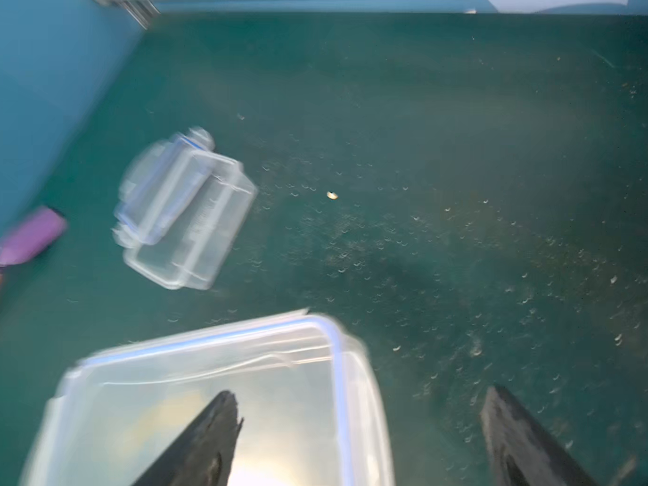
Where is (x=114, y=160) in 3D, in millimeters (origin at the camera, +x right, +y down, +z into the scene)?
(-326, -122, 524)

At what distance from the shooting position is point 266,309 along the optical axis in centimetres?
32.3

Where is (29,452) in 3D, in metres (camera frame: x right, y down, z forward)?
(-0.324, 0.216, 0.390)

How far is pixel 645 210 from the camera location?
0.22 meters

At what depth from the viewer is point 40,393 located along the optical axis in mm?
415

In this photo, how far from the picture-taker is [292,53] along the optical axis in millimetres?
436

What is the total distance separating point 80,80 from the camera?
591 mm

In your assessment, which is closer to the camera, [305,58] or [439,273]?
[439,273]

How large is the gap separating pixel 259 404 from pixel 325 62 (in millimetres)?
373

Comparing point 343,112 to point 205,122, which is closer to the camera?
point 343,112

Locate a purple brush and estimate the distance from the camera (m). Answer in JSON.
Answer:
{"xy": [30, 238], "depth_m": 0.524}

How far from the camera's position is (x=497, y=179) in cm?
26.8

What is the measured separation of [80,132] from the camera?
0.60 metres

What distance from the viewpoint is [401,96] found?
13.31 inches

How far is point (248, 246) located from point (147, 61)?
455 mm

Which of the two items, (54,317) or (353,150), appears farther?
(54,317)

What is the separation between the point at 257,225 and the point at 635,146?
1.156 feet

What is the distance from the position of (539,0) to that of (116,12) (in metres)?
0.69
